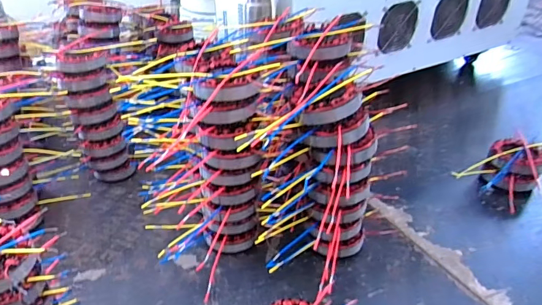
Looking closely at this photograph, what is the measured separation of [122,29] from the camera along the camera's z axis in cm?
107.3

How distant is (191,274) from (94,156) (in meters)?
0.318

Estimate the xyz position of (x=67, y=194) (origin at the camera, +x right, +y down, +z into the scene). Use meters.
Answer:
(-0.398, 0.082, 0.756)

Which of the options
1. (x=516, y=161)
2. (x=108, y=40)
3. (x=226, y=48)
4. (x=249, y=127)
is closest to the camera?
(x=249, y=127)

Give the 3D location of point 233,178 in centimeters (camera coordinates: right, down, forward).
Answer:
(-5.5, 3.7, 56.7)

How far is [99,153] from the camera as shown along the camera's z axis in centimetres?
75.0

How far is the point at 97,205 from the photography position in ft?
2.383

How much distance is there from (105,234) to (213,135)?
0.958 ft

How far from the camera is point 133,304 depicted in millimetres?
537

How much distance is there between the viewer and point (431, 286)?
0.601 metres

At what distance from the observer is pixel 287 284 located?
595mm

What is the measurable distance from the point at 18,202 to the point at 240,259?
375 millimetres

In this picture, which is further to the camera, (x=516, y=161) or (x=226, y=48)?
(x=516, y=161)

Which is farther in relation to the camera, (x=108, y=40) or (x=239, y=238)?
(x=108, y=40)

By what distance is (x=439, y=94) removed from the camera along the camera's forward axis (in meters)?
1.159

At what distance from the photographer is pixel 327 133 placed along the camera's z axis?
530mm

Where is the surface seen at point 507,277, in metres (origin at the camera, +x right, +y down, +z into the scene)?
(0.316, 0.174, 0.620)

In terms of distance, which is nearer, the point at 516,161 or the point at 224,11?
the point at 516,161

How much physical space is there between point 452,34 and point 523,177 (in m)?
0.511

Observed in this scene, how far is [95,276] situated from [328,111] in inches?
16.13

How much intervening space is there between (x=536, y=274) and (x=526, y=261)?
0.026m

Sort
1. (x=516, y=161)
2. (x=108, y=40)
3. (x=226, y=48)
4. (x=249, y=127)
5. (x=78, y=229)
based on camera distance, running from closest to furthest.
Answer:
1. (x=249, y=127)
2. (x=226, y=48)
3. (x=78, y=229)
4. (x=516, y=161)
5. (x=108, y=40)

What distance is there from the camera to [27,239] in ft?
1.363
